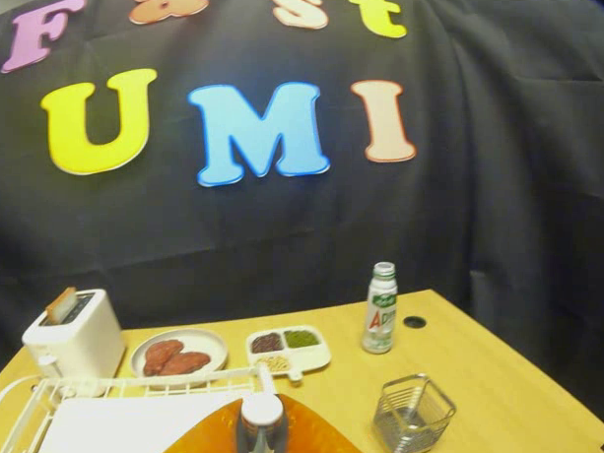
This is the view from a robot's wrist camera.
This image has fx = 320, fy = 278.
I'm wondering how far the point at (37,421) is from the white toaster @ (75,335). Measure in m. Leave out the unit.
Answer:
0.217
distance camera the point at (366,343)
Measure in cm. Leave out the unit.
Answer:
60.3
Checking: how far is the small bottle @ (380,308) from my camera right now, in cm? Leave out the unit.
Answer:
56.9
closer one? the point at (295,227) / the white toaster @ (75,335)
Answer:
white toaster @ (75,335)
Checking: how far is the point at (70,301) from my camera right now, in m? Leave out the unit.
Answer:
0.504
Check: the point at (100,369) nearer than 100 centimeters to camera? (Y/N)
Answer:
Y
